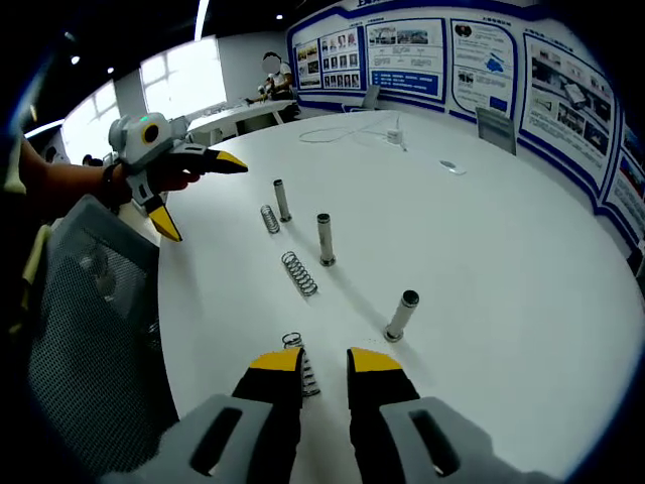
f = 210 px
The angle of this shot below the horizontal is 43 deg.
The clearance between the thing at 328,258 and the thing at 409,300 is 9 centimetres.
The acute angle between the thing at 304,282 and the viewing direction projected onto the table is 26 deg.
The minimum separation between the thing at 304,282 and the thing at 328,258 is 2 centimetres.
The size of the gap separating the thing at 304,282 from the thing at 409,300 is 7 centimetres.
